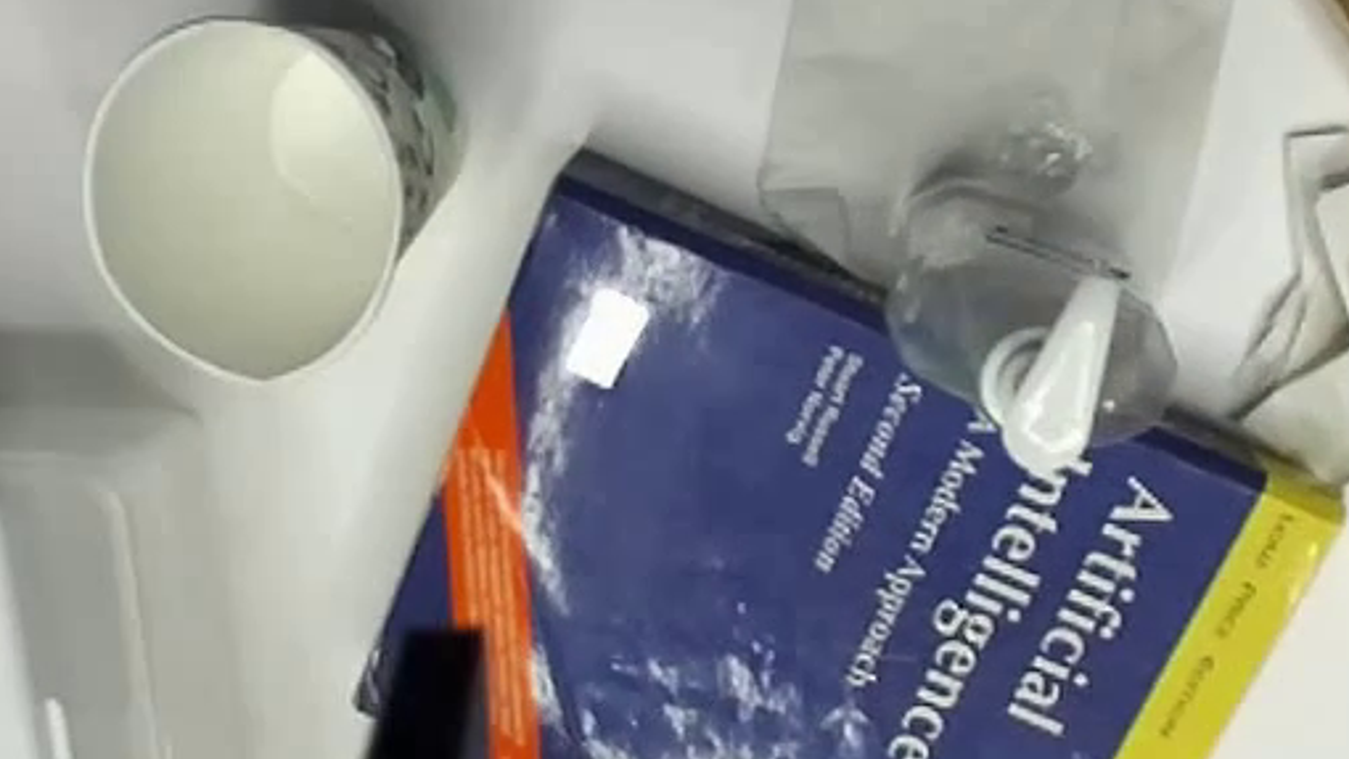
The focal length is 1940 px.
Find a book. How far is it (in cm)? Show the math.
Position in the image: (868, 651)
Edges: (460, 428), (1205, 758)
Size in the image = sqrt((1205 - 460)**2 + (758 - 428)**2) = 815 px
Physical size ~ 23.8 cm
Distance from the camera = focal length * physical size / size in the image = 1940 * 23.8 / 815 = 56.7 cm
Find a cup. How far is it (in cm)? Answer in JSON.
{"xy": [279, 130], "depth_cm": 60.0}
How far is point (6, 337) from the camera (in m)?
0.63
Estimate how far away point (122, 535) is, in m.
0.53
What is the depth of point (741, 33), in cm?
57.3
